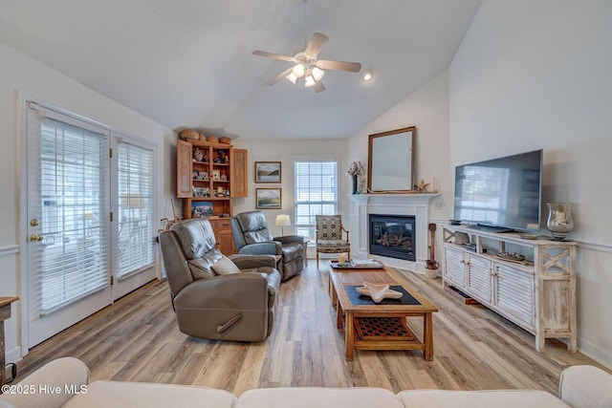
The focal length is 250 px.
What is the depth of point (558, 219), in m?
2.14
